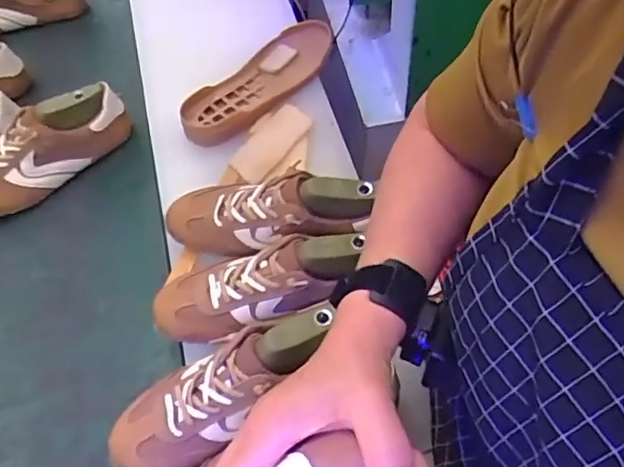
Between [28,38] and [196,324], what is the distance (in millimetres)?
696

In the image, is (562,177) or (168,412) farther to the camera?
(168,412)

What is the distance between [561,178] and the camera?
245mm

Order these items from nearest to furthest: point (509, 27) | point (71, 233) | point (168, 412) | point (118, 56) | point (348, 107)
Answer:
point (509, 27), point (168, 412), point (71, 233), point (348, 107), point (118, 56)

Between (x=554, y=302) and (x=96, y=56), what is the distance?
40.26 inches

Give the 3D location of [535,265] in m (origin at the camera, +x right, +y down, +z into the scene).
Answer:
(0.102, 0.014, 0.262)

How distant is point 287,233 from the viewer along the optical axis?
607 mm

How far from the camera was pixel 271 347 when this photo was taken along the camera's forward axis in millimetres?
510

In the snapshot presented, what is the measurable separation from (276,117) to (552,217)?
559 mm

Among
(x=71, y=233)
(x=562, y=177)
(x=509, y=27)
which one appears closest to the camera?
(x=562, y=177)

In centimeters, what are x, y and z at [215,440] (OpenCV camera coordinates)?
(-8.8, 18.9, 52.4)

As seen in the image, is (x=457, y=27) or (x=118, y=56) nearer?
(x=457, y=27)

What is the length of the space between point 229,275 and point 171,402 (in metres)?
0.14

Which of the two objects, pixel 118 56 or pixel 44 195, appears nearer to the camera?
pixel 44 195

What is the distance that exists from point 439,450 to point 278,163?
1.316ft

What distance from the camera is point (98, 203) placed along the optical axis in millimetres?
792

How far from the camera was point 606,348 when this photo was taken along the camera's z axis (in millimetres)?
244

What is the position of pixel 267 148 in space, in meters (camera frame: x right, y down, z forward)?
(-0.058, -0.110, 0.741)

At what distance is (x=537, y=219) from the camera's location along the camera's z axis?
25.7 centimetres

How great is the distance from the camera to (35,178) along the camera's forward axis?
0.79 m

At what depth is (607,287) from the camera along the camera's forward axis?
9.51 inches

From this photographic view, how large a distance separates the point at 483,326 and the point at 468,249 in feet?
0.13

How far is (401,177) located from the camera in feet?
1.35
